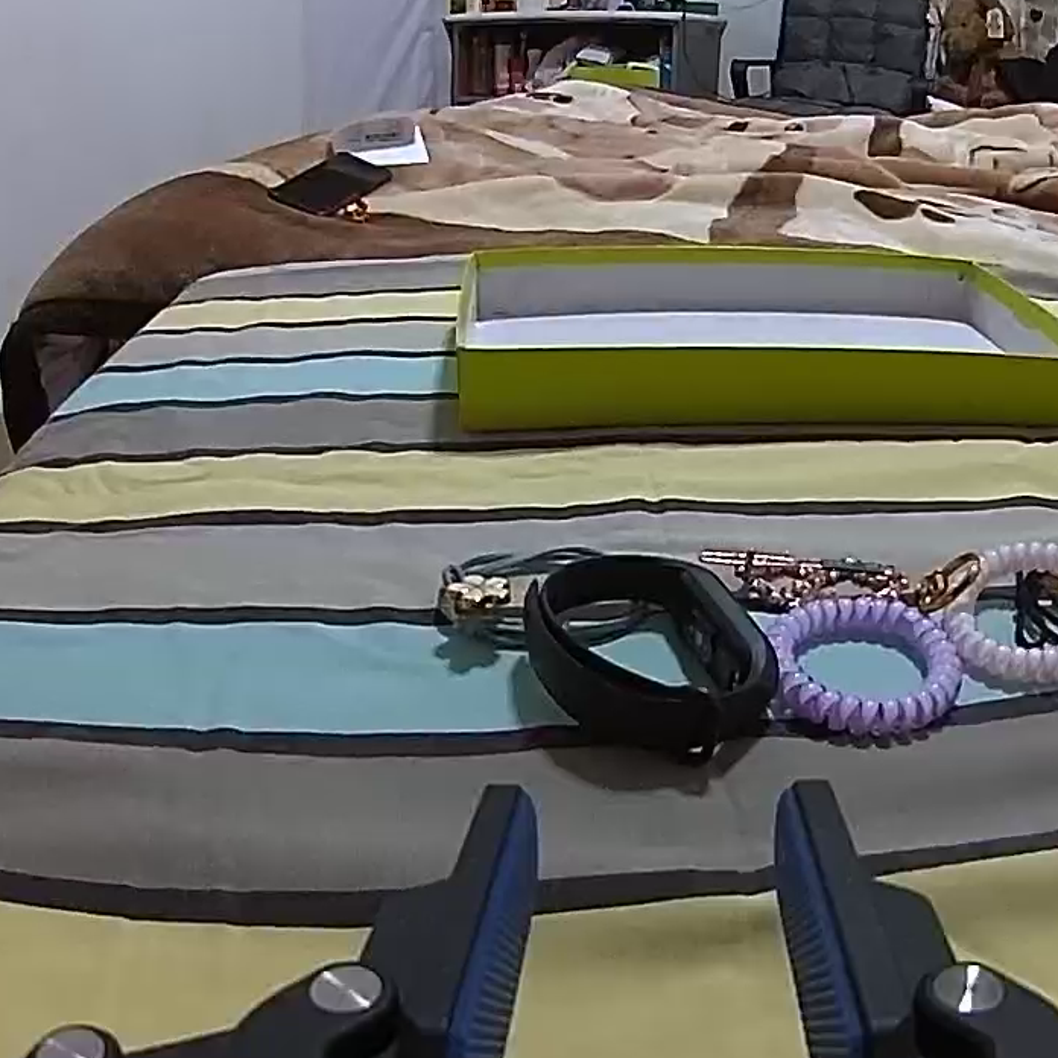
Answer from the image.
Prompt: After the wrist spins the camera 360 degrees about its viewing axis, where does the phone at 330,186 appear, right or left?
Response: Left

Prompt: From the camera's view, can you rule out the black wristband being to the right of the phone?
Response: No

Prompt: Before grasping, the arm should get the striped cloth at 171,715 into the image centre. Should the camera yaw right or left?
Response: Left

Prompt: To slide the striped cloth at 171,715 toward the centre of the photo, which side of it should I push, right or left?
Response: Left

